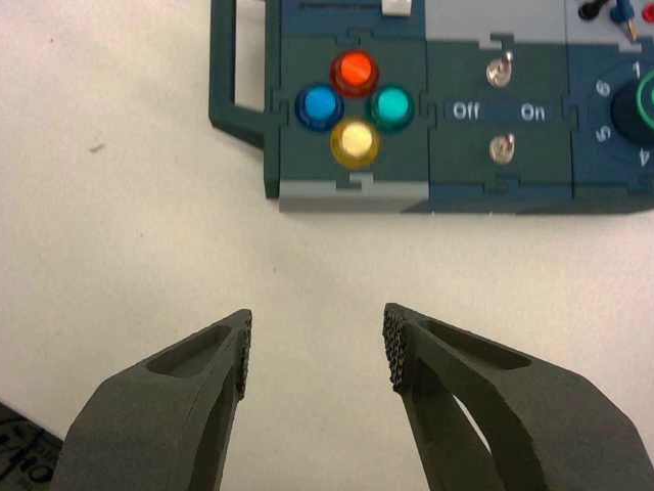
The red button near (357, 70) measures 3.2 centimetres across.
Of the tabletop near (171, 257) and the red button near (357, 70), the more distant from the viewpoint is the tabletop.
